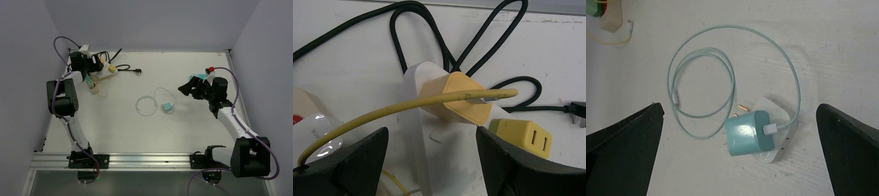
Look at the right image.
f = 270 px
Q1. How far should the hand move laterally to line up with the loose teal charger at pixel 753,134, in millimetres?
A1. right by 13 mm

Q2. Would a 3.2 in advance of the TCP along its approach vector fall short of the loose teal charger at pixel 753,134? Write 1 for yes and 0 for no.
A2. 0

